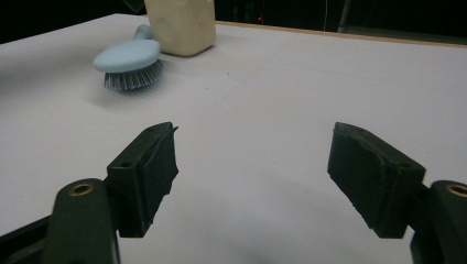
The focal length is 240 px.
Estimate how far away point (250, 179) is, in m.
0.17
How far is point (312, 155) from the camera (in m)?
0.19
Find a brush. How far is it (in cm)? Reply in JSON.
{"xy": [129, 62], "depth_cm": 24.6}
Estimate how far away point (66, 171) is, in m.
0.18
